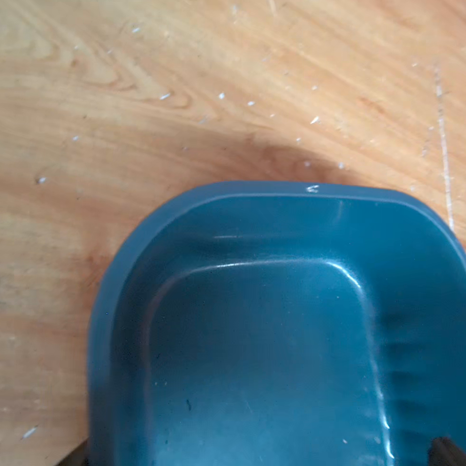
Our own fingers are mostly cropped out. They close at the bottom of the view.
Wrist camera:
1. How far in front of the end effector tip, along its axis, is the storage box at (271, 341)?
7.3 cm
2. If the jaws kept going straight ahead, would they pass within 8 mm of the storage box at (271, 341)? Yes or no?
No
